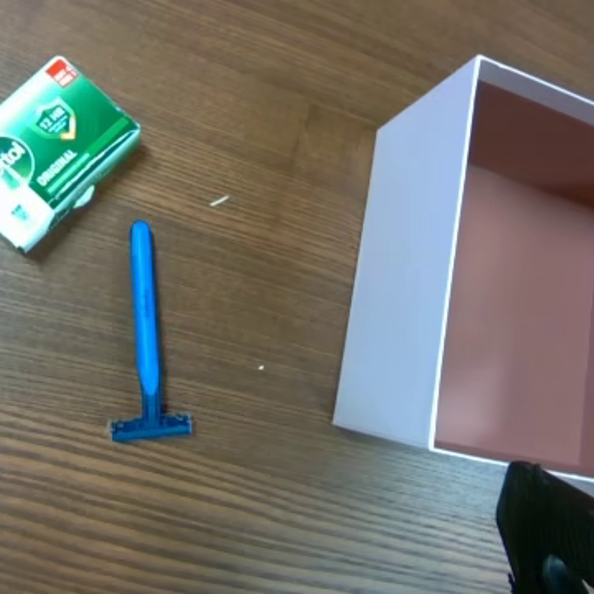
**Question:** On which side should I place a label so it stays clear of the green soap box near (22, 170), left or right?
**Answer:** right

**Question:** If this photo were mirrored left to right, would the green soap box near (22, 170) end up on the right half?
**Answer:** yes

